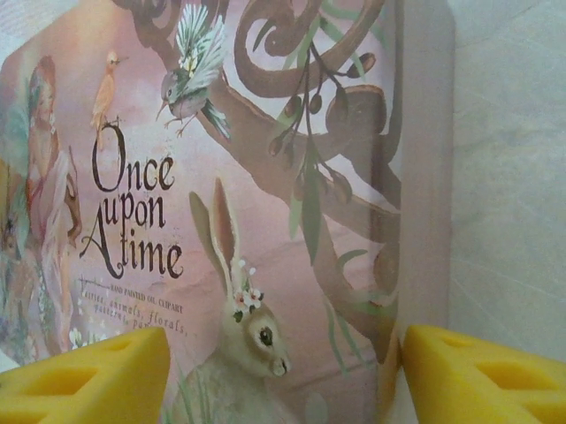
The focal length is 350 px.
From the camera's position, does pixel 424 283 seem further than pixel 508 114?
No

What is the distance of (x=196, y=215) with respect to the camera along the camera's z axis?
104 millimetres

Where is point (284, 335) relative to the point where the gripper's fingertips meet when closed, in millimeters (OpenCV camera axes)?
(0, -5, -8)

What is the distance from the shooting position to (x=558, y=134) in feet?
0.390

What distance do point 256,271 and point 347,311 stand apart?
2.6cm

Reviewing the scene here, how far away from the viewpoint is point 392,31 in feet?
0.238

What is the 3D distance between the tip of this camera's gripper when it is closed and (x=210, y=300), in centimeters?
2.5

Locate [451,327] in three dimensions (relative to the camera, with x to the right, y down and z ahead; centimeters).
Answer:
(7.0, 4.6, 13.9)

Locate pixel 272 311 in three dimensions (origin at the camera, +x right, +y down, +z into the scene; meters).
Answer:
(-0.001, 0.024, 0.086)

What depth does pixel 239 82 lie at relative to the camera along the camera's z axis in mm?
91

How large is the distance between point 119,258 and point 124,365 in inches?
2.67

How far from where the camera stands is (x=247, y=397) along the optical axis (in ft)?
0.301

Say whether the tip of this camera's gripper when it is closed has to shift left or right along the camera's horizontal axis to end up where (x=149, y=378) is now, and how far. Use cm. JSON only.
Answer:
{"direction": "left", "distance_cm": 3.3}

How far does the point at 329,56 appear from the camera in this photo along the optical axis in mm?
76

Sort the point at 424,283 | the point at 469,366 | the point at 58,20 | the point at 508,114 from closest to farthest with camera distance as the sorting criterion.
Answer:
the point at 469,366
the point at 424,283
the point at 508,114
the point at 58,20

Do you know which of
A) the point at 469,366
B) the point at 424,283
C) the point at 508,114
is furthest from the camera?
the point at 508,114

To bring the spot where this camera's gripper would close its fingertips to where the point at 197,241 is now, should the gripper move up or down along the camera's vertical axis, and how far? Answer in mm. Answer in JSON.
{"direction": "up", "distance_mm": 27}

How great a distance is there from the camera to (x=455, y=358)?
71 millimetres

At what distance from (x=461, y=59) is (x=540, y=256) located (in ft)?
0.265

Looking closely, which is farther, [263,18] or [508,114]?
[508,114]

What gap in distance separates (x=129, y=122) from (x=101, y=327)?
3.28 inches

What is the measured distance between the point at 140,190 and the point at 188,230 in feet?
0.099

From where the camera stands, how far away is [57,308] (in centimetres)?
16.6

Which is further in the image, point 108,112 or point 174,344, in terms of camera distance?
point 108,112

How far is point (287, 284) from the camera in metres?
0.084

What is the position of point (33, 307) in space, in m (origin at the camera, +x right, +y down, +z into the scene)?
(-0.131, 0.050, 0.183)

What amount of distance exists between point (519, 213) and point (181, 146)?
0.397 ft
